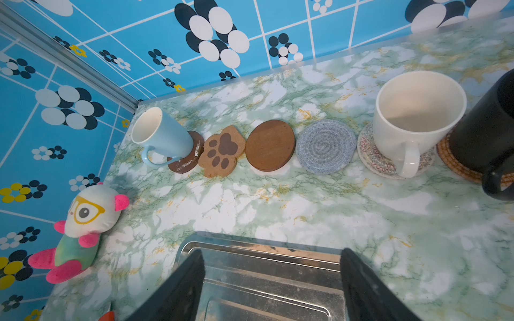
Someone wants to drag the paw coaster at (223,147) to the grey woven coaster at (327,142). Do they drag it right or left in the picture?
Right.
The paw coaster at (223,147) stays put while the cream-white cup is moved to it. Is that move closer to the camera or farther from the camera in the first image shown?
Farther.
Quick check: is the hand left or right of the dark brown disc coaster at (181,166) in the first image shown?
Right.
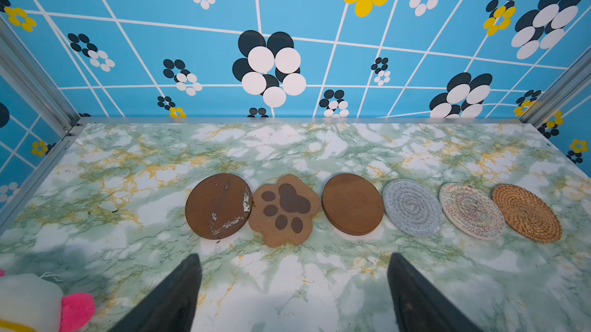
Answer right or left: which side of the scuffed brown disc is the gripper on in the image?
Right.
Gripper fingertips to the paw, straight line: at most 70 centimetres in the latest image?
Yes.
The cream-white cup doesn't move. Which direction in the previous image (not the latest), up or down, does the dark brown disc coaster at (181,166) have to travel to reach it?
Up.
